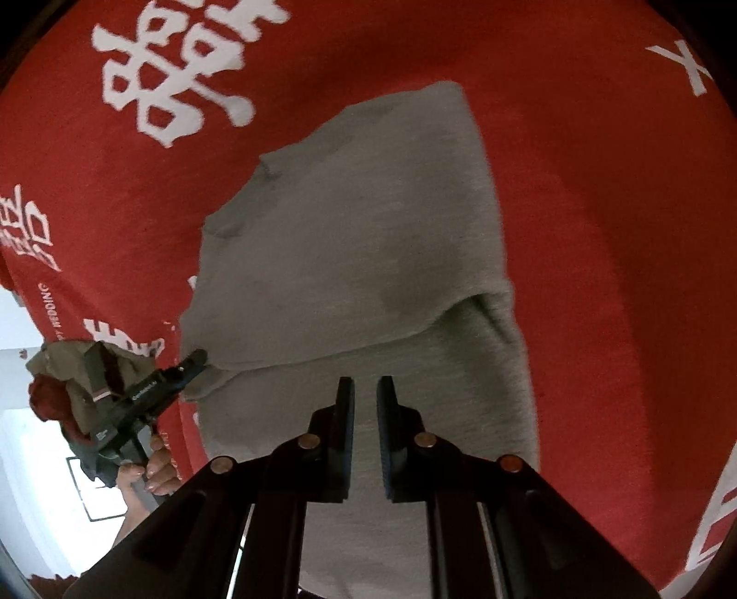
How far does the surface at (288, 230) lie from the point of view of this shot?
21.9 centimetres.

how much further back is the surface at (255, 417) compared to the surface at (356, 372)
6.4 centimetres.

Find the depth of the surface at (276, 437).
20.9 centimetres.

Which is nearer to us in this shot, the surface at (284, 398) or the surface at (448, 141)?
The surface at (448, 141).

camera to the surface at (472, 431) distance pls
11.6 centimetres.

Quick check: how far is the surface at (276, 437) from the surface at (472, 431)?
16.0 centimetres.

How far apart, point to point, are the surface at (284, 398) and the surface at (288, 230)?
13.4 centimetres.

